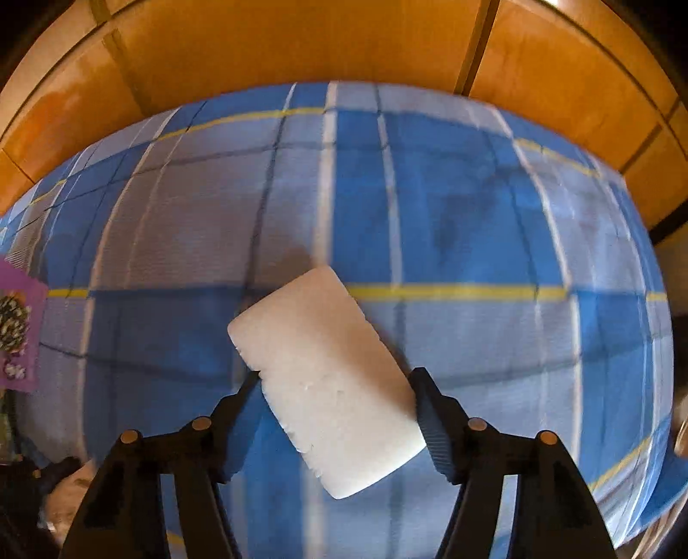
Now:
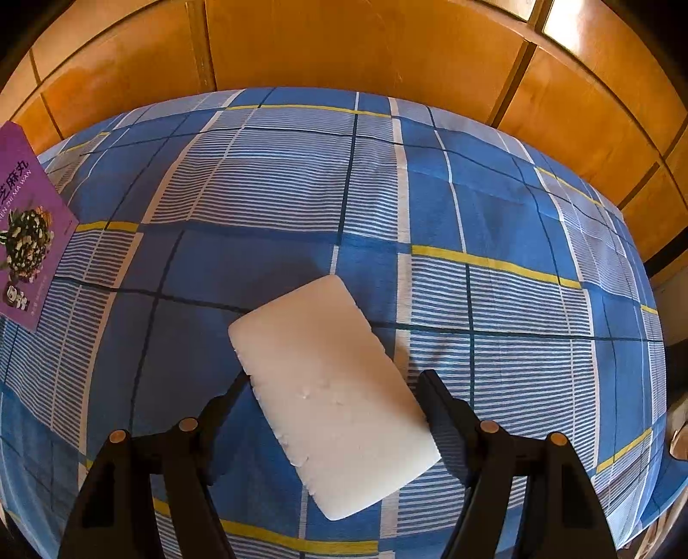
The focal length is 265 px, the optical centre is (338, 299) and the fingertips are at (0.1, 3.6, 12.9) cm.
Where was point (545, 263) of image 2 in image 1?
[517, 274]
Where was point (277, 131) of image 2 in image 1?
[198, 161]
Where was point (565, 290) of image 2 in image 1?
[543, 304]
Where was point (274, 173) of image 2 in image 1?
[193, 216]
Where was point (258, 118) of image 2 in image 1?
[183, 146]
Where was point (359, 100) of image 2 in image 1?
[292, 96]
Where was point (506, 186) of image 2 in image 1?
[470, 178]
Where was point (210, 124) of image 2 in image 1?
[141, 163]
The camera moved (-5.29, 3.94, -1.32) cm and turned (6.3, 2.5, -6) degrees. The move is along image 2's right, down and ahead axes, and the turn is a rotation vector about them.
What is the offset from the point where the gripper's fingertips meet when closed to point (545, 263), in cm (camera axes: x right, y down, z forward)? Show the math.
Same point in image 1: (517, 274)
Lens distortion: too large to triangulate
Estimated depth ≈ 15.5 cm
Right of the camera ≈ 15.8 cm
Down from the camera ≈ -2.8 cm
Offset = (right, down, depth) - fingertips = (15.8, -2.8, 15.5) - (0.1, 3.6, 12.9) = (15.7, -6.4, 2.6) cm
Between the fingers? no
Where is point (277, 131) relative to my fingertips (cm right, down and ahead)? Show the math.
Same point in image 1: (198, 161)
Lens distortion: too large to triangulate
Estimated depth ≈ 18.1 cm
Right of the camera ≈ -5.0 cm
Down from the camera ≈ -13.8 cm
Offset = (right, down, depth) - fingertips = (-5.0, -13.8, 18.1) - (0.1, 3.6, 12.9) = (-5.1, -17.4, 5.2) cm
Between the fingers? no
